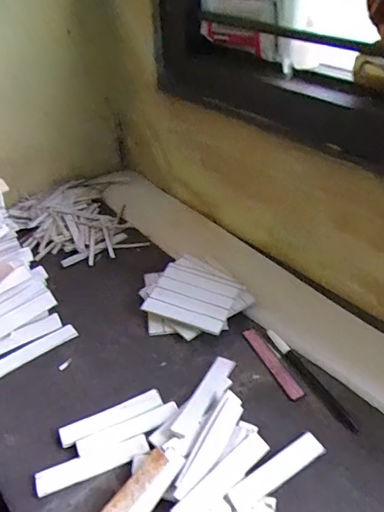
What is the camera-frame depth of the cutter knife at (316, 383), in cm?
46.6
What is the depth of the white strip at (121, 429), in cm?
42.0
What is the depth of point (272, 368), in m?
0.480
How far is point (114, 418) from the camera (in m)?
0.428
